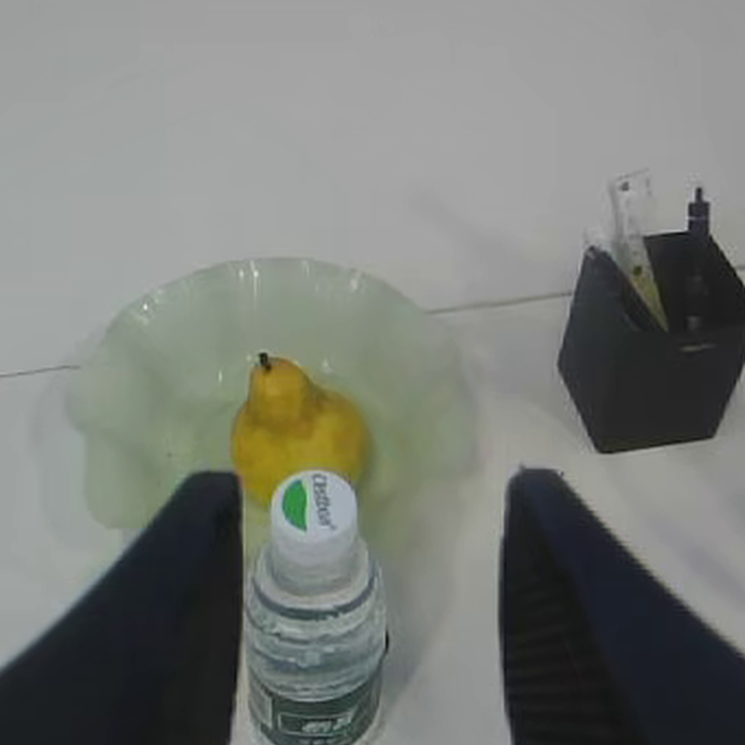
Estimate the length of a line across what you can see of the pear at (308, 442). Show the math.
Real size ≈ 7.1 cm
Opposite edges: (235, 419), (365, 460)
Apparent size = √((365 − 235)² + (460 − 419)²) = 136 px
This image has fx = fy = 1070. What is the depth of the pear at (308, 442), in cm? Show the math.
Depth = focal length × real size / apparent size = 1070 × 7.1 / 136 = 55.9 cm
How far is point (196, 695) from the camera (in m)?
0.092
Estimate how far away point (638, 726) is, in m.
0.073
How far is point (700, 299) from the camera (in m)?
0.614
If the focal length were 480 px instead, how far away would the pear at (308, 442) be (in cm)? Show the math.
Depth = focal length × real size / apparent size = 480 × 7.1 / 136 = 25.1 cm
